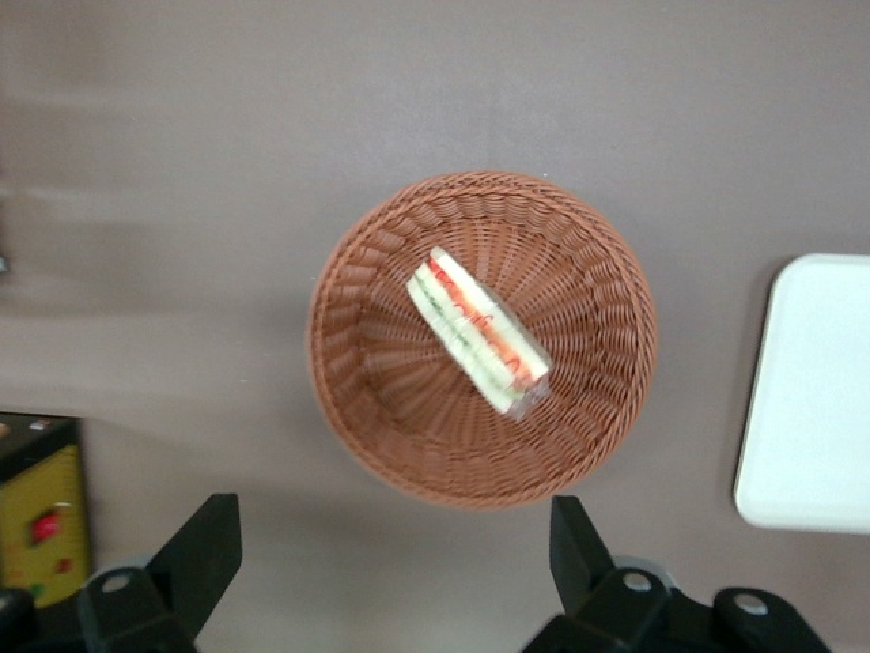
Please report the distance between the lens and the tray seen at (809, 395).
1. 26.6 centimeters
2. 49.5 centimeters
2.
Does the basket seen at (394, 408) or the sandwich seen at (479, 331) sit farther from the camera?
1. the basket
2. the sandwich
1.
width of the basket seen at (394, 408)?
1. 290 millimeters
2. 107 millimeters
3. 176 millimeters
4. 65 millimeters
1.
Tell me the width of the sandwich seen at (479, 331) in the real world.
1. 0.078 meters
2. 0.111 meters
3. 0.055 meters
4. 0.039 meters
3.
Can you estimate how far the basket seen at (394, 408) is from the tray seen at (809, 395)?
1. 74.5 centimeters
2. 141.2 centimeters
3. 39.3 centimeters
3.
